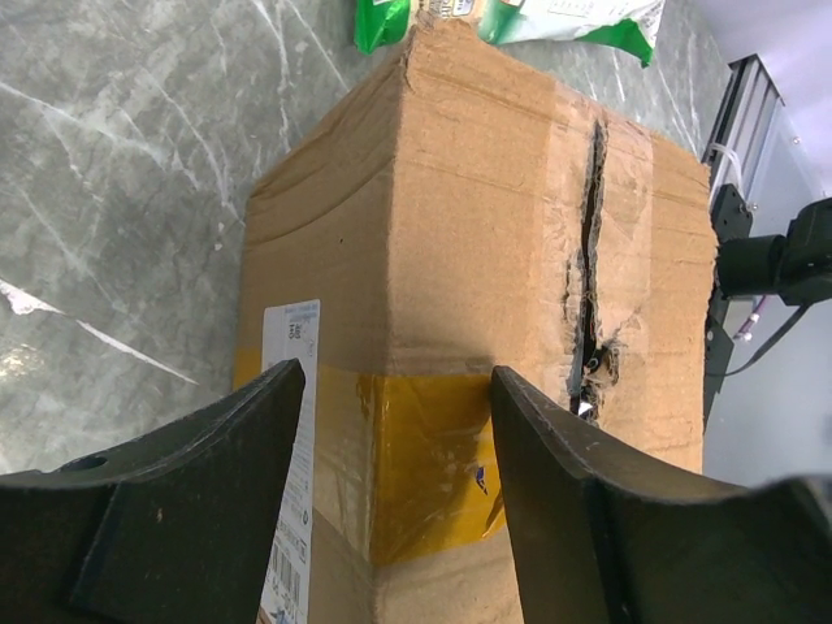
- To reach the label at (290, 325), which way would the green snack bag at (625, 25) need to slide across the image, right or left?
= left
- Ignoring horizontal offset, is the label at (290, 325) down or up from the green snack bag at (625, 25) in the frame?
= down
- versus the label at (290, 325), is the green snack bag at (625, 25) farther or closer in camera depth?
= farther
